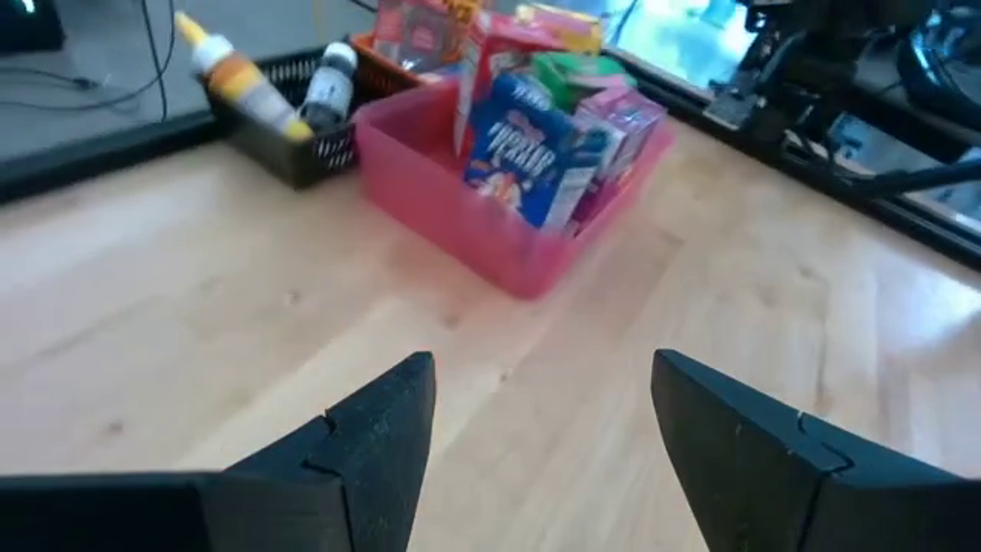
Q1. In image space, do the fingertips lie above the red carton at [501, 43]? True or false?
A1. false

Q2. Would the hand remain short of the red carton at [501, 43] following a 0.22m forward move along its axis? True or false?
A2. true

